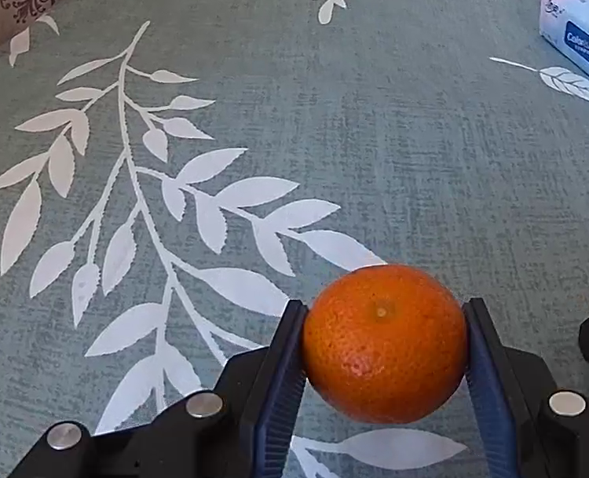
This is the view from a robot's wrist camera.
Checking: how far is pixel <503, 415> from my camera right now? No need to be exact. Pixel <503, 415> sits about 8 cm away.
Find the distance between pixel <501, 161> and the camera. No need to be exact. I'd say 24 cm.
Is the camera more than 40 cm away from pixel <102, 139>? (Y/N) N.
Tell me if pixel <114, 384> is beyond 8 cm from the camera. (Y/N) Y.
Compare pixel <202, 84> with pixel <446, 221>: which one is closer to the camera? That's pixel <446, 221>.
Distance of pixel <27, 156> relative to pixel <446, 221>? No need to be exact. Around 22 cm.
